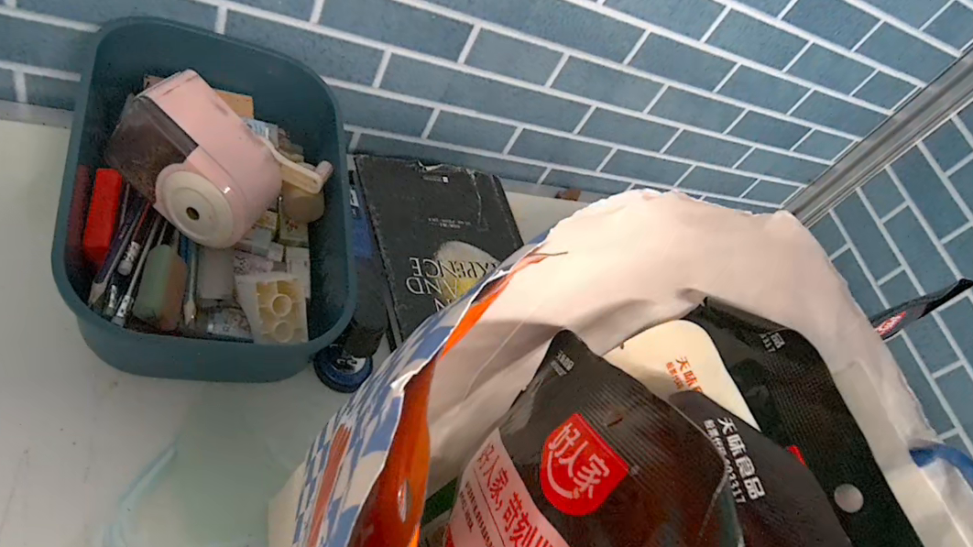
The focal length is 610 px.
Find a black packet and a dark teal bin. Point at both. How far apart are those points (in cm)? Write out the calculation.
Black packet: at (802, 417), depth ≈ 23.3 cm
Dark teal bin: at (142, 47), depth ≈ 42.7 cm
Offset in the image plane ≈ 41.5 cm
Depth offset = 42.7 - 23.3 = 19.4 cm
Distance = sqrt(offset in the image plane^2 + depth offset^2) = sqrt(41.5^2 + 19.4^2) = 45.8 cm
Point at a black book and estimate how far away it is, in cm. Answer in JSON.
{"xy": [435, 207], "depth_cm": 52.7}
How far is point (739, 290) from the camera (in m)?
0.232
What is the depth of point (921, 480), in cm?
21.3
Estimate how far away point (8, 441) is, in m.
0.333
